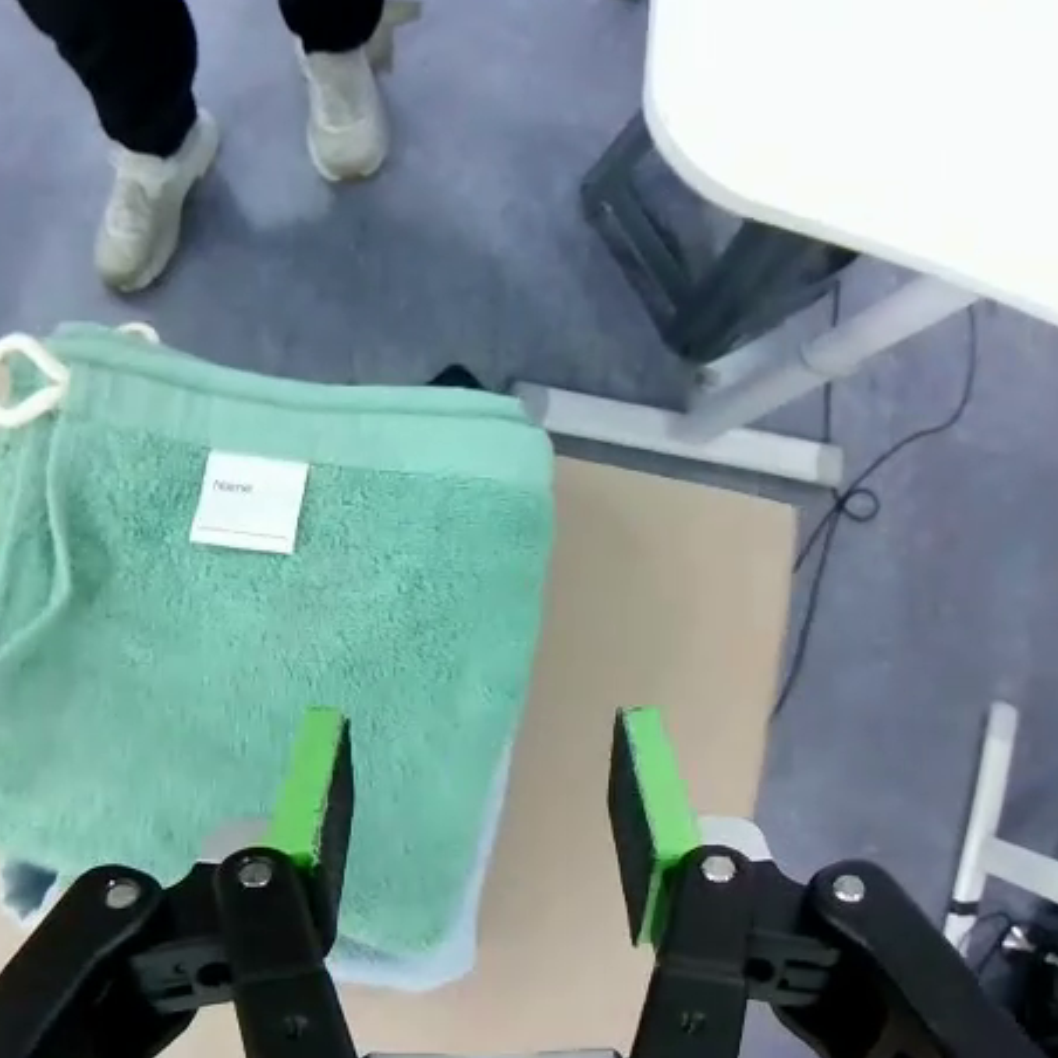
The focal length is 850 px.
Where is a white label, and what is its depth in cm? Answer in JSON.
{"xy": [253, 495], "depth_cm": 25.6}
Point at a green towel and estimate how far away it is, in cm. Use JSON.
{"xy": [118, 675], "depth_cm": 24.1}
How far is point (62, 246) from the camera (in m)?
1.17
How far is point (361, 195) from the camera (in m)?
1.20
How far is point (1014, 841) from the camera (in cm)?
119.7
